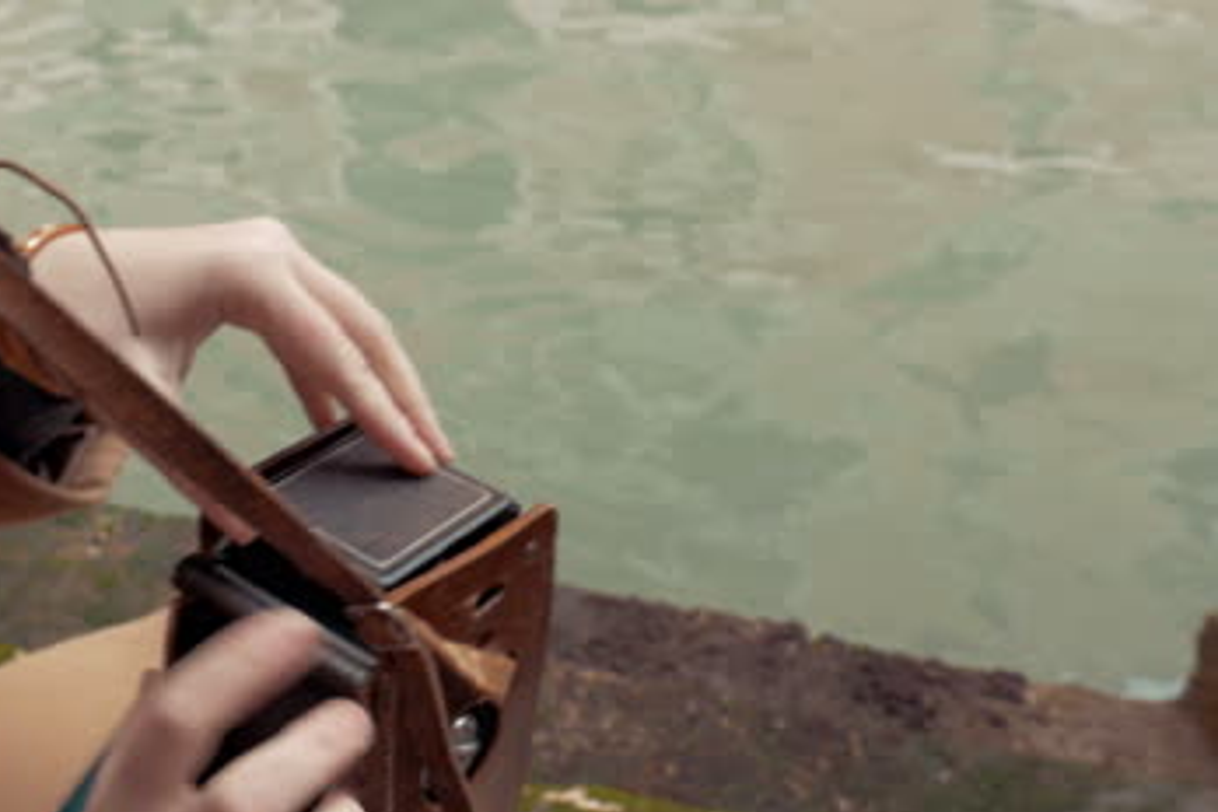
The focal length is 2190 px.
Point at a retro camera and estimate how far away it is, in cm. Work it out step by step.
Position in the image: (365, 540)
Edges: (208, 771), (449, 467)
Size in the image = √((449 − 208)² + (771 − 467)²) = 388 px
True size ≈ 12.0 cm
Depth = focal length × true size ÷ size in the image = 2190 × 12.0 ÷ 388 = 67.7 cm
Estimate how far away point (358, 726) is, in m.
0.620
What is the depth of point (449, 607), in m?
0.650
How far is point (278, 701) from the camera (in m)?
0.635
